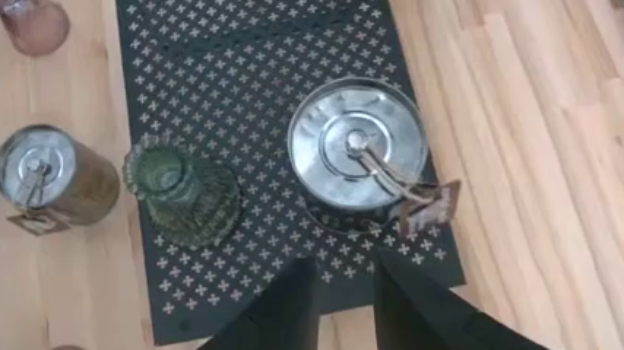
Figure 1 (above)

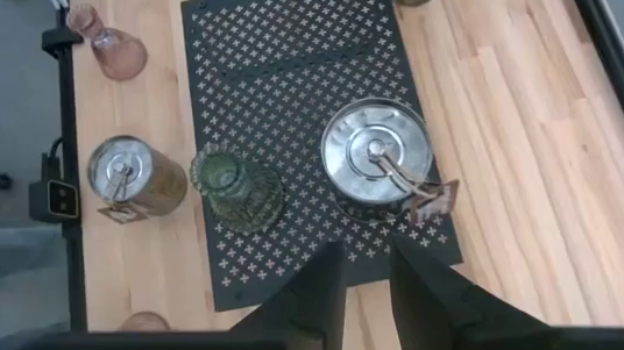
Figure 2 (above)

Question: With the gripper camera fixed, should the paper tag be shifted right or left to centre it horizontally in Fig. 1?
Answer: Left.

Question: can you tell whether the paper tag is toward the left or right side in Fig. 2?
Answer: Right.

